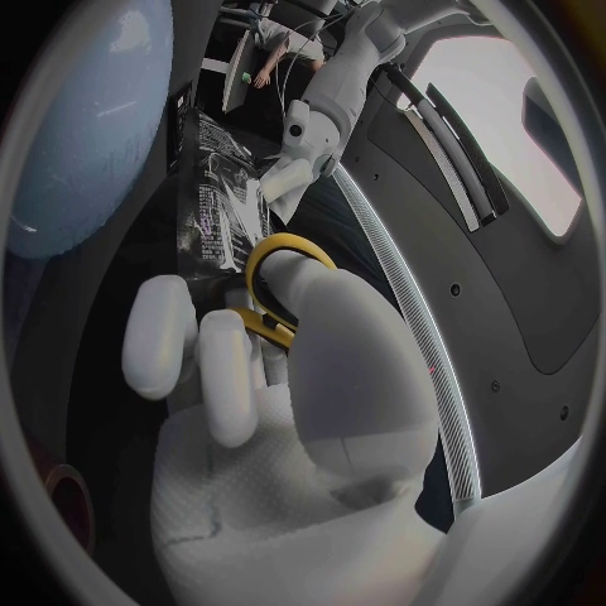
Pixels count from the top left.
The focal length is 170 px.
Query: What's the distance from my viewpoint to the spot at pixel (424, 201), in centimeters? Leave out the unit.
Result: 118.2
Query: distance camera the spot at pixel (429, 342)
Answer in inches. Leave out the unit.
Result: 42.8
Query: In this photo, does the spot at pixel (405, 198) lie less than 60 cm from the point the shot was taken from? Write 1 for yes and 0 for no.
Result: 0
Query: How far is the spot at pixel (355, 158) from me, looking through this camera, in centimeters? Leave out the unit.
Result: 201.9
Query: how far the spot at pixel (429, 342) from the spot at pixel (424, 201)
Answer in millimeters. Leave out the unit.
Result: 996
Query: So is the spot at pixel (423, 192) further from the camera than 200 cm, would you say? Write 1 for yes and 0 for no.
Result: 0
